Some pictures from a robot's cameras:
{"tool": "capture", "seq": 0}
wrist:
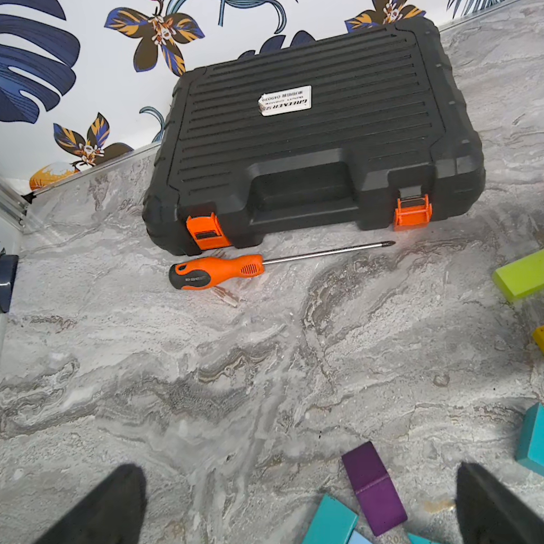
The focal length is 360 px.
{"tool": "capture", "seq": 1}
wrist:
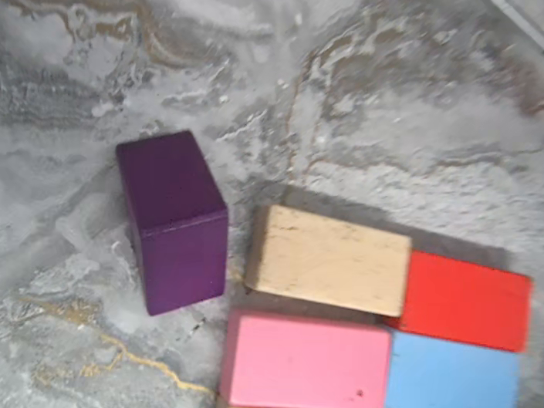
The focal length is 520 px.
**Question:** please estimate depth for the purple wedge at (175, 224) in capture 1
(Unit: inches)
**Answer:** 6

